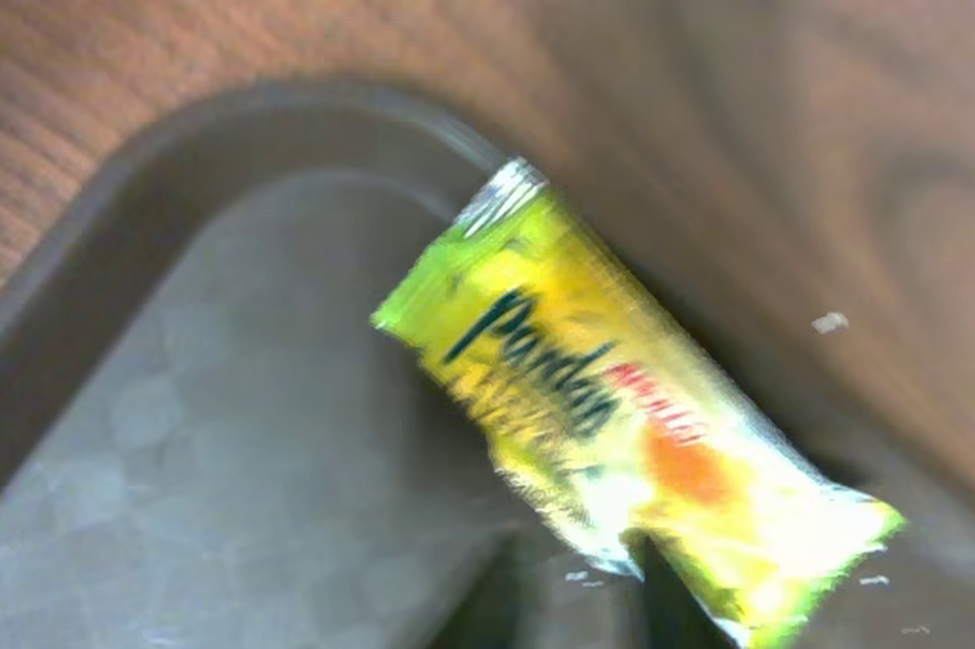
Compared with the jaws, the yellow-green snack wrapper seen at (636, 448) is off to the right.
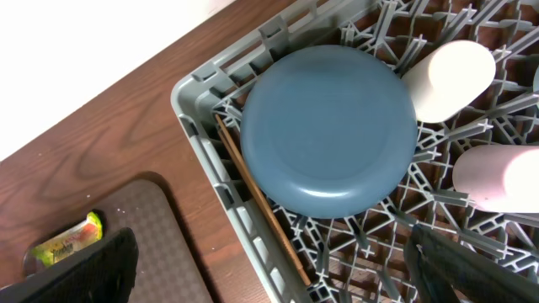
Compared with the jaws, the pink cup seen at (497, 168) is off to the right.
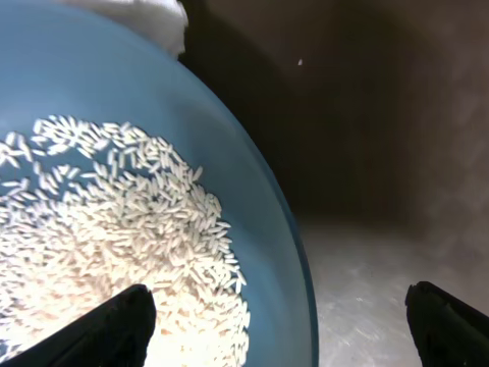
Compared with the jaws, the light-blue bowl seen at (45, 60) is off to the left.
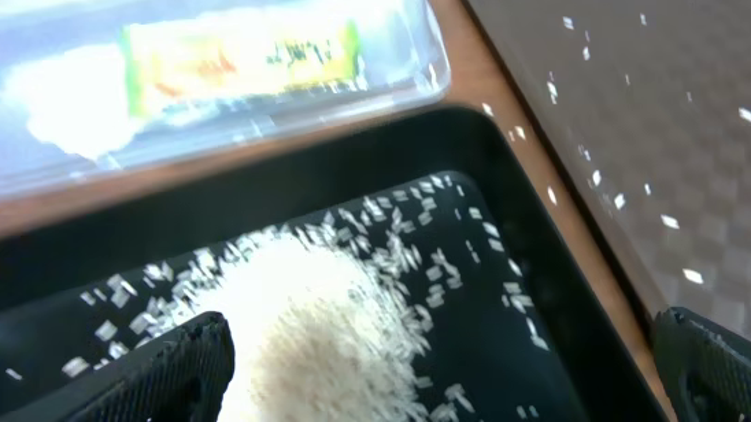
Compared with the jaws, the yellow-green snack wrapper seen at (247, 54) is off to the left.
